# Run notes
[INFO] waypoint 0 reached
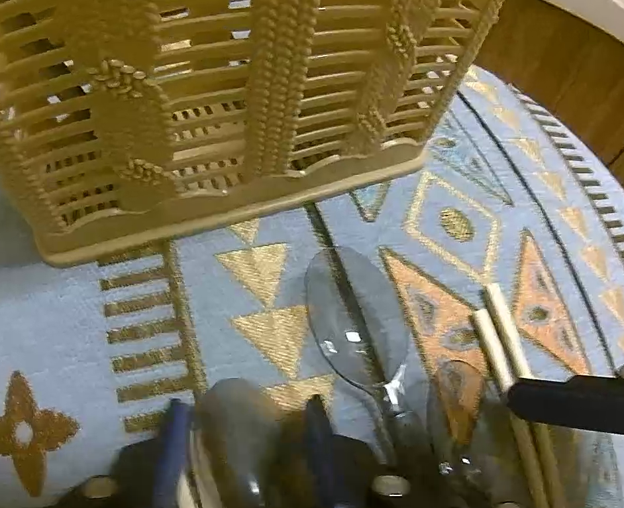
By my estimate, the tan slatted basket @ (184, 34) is nine centimetres from the camera.
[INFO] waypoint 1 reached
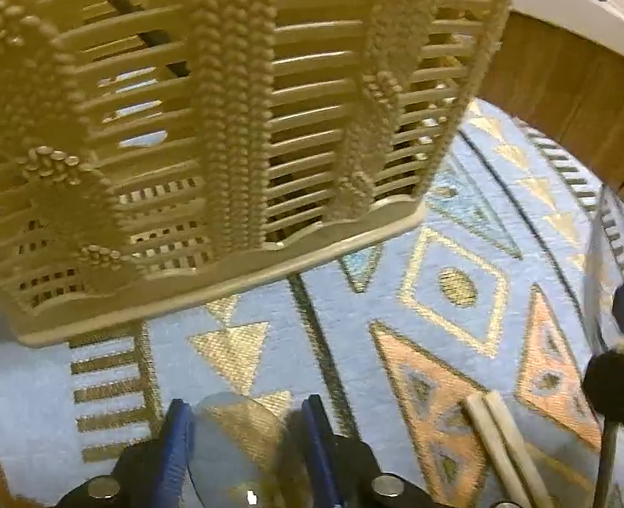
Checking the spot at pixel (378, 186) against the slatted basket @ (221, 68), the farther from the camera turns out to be the spot at pixel (378, 186).
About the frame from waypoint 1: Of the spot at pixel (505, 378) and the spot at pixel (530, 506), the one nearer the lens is the spot at pixel (530, 506).
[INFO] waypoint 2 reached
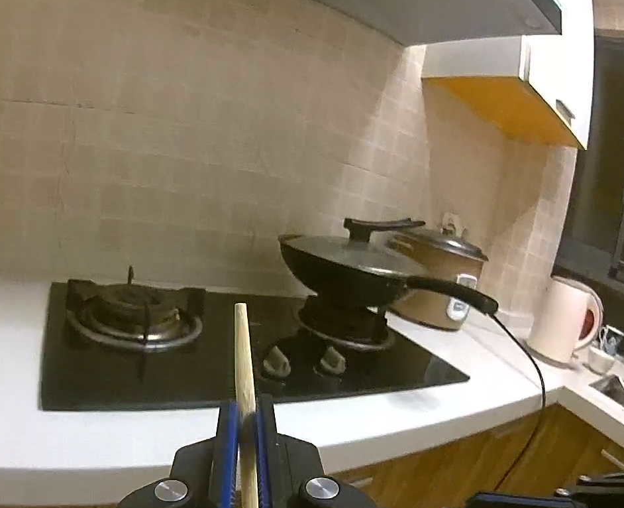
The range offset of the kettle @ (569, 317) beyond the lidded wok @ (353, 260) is twenty-nine centimetres.
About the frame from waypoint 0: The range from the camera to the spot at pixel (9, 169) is ten centimetres.
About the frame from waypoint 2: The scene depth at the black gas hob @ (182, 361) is fifty-two centimetres.
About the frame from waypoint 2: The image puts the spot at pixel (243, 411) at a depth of eleven centimetres.
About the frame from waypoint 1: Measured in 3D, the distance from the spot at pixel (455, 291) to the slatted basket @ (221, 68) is thirteen centimetres.
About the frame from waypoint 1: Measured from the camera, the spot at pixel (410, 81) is eleven centimetres away.
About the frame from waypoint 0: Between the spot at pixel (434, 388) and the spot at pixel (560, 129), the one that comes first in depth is the spot at pixel (434, 388).
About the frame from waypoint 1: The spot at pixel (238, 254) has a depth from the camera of fourteen centimetres.
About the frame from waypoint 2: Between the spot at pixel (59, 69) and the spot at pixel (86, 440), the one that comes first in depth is the spot at pixel (86, 440).
